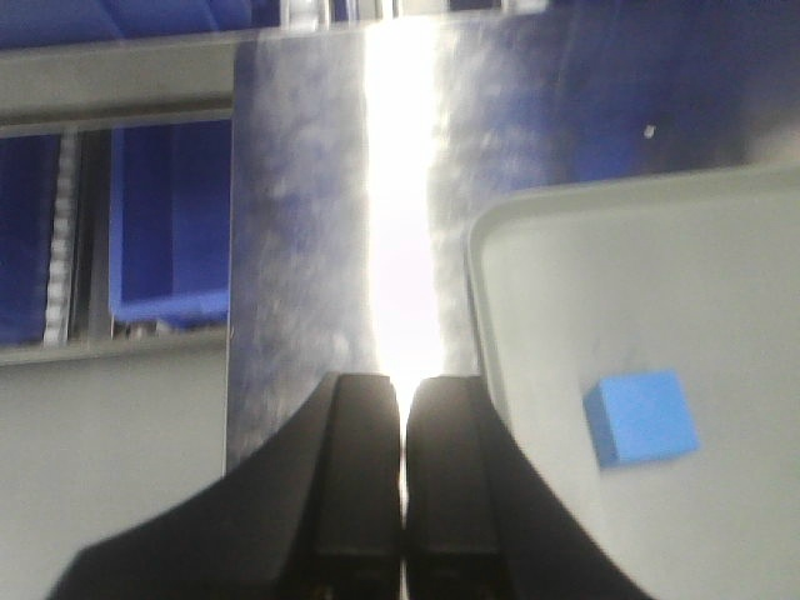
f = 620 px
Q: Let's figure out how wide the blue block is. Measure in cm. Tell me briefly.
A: I'd say 4.4 centimeters.
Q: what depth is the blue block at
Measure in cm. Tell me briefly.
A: About 27.0 centimeters from the camera.
